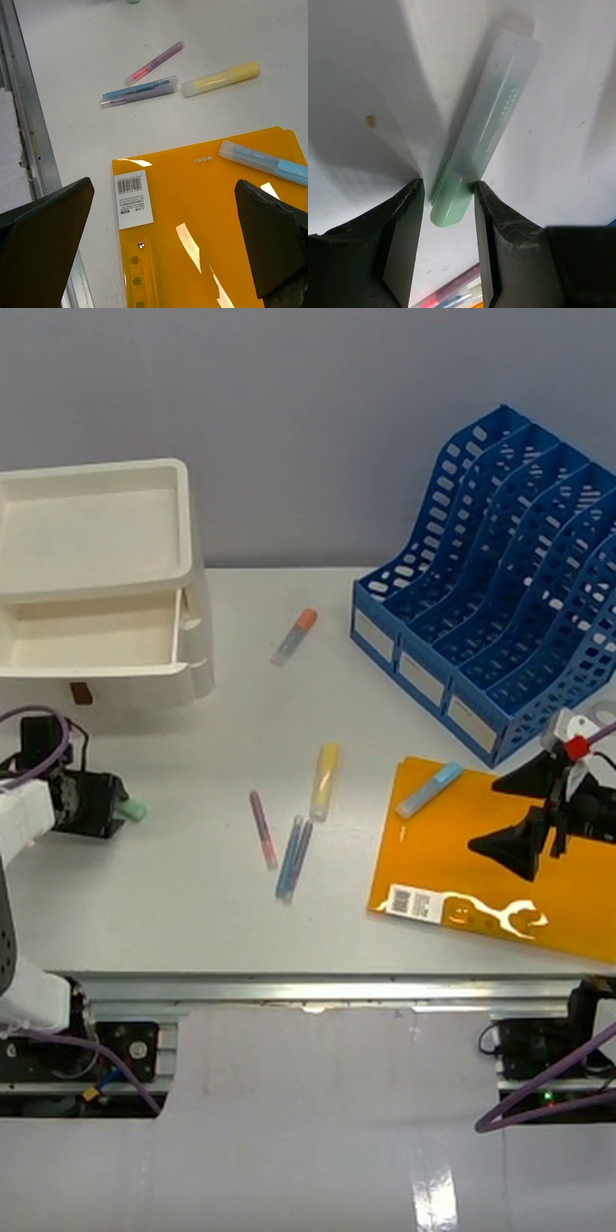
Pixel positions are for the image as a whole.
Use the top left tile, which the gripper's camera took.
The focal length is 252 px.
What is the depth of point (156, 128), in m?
0.366
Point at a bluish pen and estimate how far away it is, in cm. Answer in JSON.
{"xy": [129, 91], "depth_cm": 39.0}
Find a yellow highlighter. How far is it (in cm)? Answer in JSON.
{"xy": [222, 78], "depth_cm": 37.5}
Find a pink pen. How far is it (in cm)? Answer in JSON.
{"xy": [154, 63], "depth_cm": 41.1}
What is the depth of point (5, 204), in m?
0.342
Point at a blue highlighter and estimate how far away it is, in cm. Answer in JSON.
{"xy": [266, 163], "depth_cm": 30.8}
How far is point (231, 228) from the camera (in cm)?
29.5
